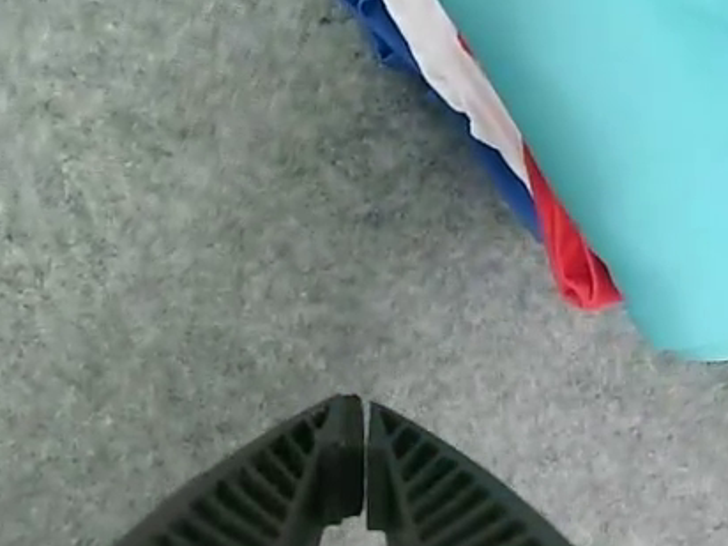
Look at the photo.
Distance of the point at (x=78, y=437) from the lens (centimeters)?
Roughly 23 centimeters.
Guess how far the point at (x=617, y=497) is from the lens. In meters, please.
I'd say 0.27 meters.
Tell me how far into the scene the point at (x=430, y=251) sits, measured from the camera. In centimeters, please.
Somewhere near 25 centimeters.
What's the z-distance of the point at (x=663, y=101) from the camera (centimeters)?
The camera is 18 centimeters from the point at (x=663, y=101).
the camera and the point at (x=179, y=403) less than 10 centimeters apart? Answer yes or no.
No.
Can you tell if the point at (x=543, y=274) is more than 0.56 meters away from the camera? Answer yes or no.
No.
